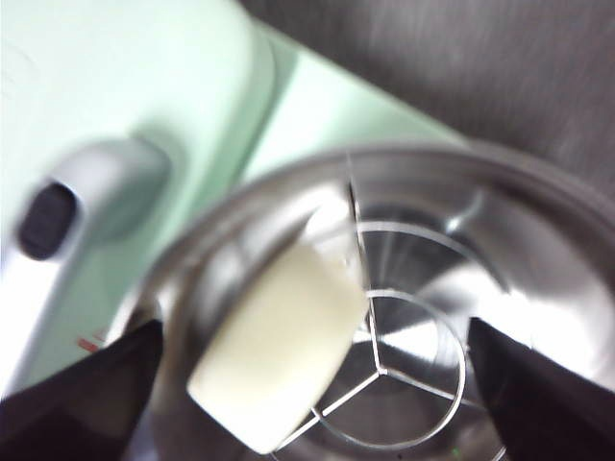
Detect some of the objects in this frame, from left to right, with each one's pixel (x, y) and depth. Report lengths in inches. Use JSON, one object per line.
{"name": "light green appliance", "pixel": [149, 112], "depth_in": 6.1}
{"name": "white rectangular block", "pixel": [274, 356], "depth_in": 4.8}
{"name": "stainless steel pot", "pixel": [504, 237], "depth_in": 5.1}

